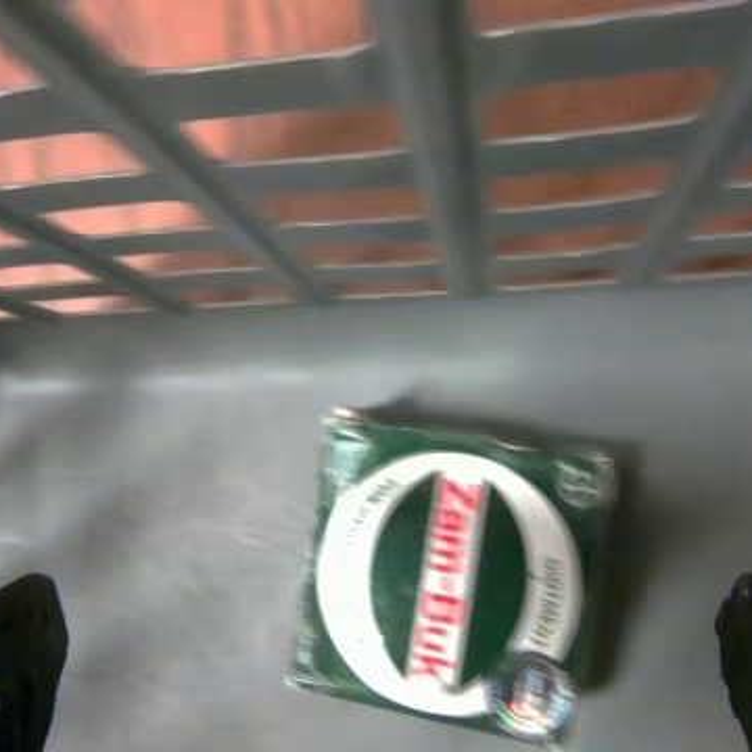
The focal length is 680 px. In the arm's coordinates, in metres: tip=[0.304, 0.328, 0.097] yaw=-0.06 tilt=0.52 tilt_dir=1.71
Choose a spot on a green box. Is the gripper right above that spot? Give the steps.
Green box: at (454, 575)
Going straight down, the gripper lands at: (407, 546)
Offset right in the picture ≈ 0.010 m
Offset up in the picture ≈ -0.006 m
Picture right, in the arm's axes = (cos(yaw), sin(yaw)) = (cos(-0.06), sin(-0.06)) = (0.998, -0.060)
Picture up, in the arm's axes = (-sin(yaw), cos(yaw)) = (0.060, 0.998)
Move = offset right · picture right + offset up · picture up = 0.010 · (0.998, -0.060) + (-0.006) · (0.060, 0.998) = (0.010, -0.007) m
Goal = tip + move = (0.304, 0.328) + (0.010, -0.007) = (0.314, 0.321) m
Distance to move = √(0.010² + (-0.007)²) = 0.012 m
Lined up (within 0.02 m)? 0.012 < 0.02, so yes
